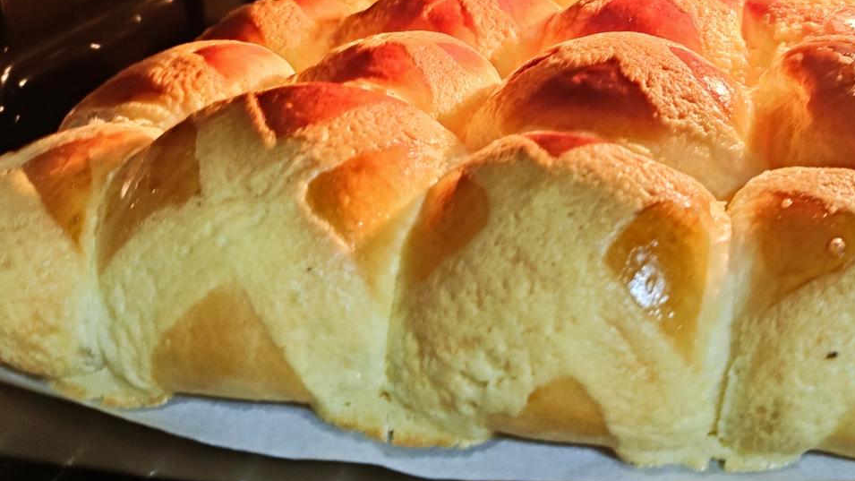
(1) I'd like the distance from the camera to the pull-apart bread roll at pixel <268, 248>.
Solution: 290 millimeters
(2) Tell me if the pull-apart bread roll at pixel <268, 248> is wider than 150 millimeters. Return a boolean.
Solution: false
